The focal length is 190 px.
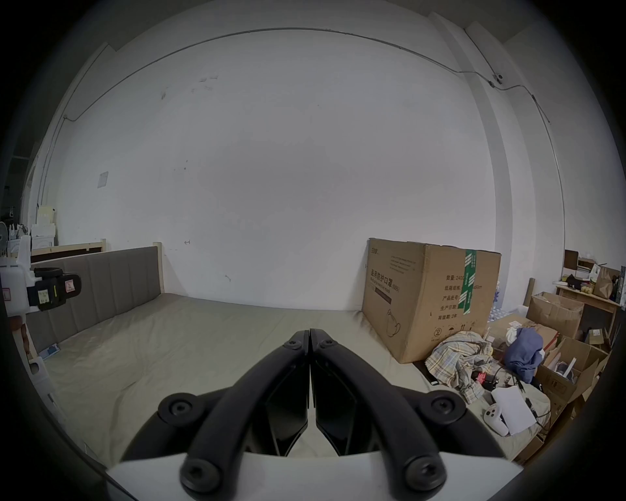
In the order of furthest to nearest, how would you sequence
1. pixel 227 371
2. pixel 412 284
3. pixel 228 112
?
pixel 228 112 → pixel 412 284 → pixel 227 371

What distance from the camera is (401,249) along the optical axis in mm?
749

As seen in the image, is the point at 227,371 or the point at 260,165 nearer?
the point at 227,371

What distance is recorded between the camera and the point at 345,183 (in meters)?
1.10

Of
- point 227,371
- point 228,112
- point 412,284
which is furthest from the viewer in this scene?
point 228,112

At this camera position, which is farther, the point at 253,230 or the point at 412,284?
the point at 253,230

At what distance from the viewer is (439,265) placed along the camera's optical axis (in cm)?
57.3

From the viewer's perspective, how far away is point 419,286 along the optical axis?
593 millimetres

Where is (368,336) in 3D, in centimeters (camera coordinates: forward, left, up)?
(85.2, -28.0, -43.4)

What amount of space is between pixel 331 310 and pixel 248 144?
123.6cm

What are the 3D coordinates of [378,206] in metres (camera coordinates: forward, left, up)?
(1.120, -0.418, 0.281)

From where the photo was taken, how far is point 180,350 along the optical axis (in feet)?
1.78

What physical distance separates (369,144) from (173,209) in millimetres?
1444

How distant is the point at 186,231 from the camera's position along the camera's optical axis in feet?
3.57

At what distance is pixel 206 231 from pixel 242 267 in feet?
1.13

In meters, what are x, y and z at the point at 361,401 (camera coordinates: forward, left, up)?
(0.050, -0.017, -0.053)

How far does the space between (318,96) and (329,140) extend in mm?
400

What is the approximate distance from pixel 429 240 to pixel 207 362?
4.722 feet

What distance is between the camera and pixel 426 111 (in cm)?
104.2

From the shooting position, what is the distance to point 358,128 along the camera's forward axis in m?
1.06

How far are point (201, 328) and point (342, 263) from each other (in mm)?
884

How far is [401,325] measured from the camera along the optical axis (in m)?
0.68

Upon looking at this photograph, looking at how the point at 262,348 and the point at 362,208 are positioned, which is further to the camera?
the point at 362,208
